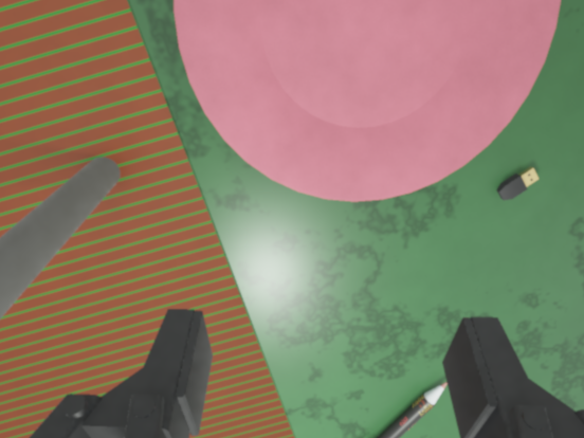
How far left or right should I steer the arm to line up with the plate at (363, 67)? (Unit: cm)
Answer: 3.4 right
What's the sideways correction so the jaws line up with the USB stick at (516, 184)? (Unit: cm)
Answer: 16.9 right
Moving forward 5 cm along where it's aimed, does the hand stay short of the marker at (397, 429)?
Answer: Yes
